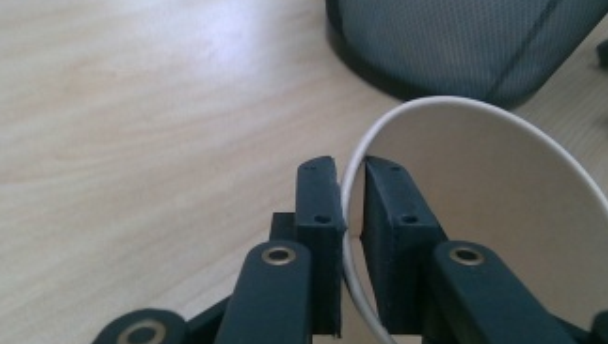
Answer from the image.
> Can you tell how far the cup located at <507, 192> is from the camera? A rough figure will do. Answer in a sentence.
It's 0.16 metres away.
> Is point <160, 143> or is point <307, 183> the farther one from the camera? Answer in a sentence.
That's point <160, 143>.
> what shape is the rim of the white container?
round, like a circle
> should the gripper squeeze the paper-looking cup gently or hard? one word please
gently
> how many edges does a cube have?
twelve edges
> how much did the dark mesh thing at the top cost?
i can't tell its price from a photo.
